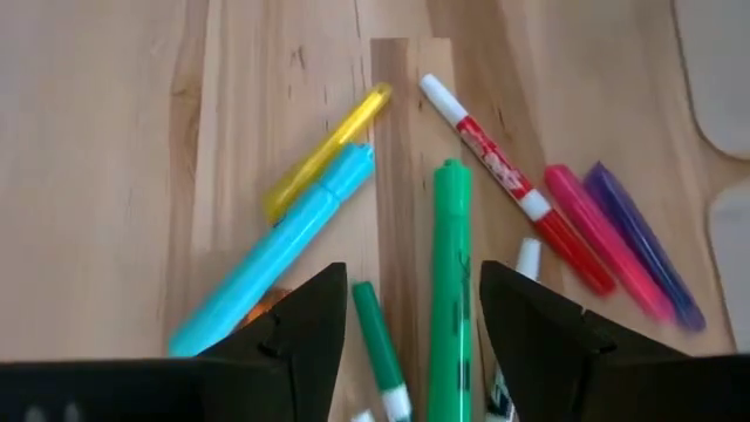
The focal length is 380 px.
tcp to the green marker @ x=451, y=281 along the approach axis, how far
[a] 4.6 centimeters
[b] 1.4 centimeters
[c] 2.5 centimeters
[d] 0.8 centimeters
a
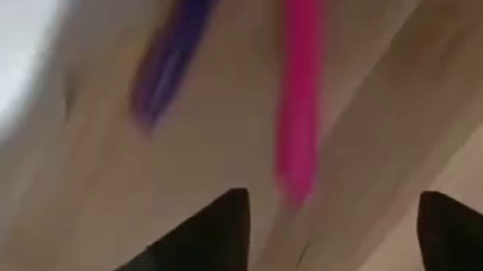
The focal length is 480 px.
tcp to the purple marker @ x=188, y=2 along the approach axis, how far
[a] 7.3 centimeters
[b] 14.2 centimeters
a
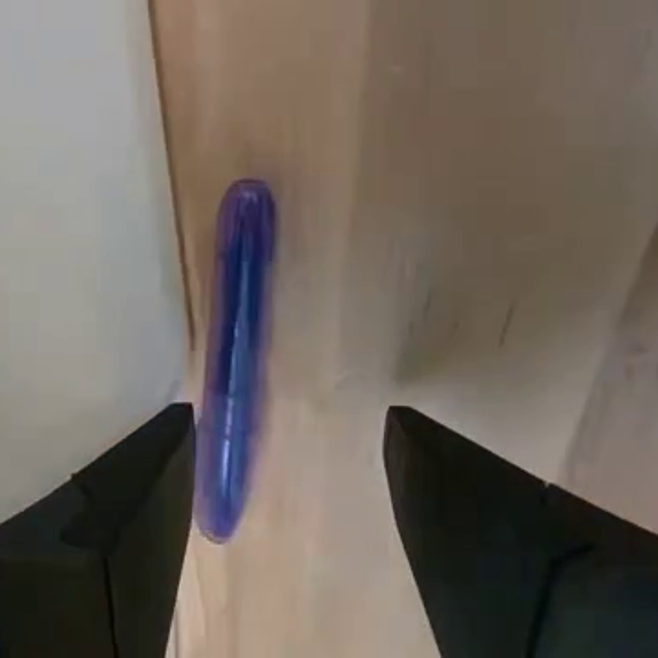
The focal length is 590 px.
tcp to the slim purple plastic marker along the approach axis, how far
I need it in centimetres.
1.5 centimeters
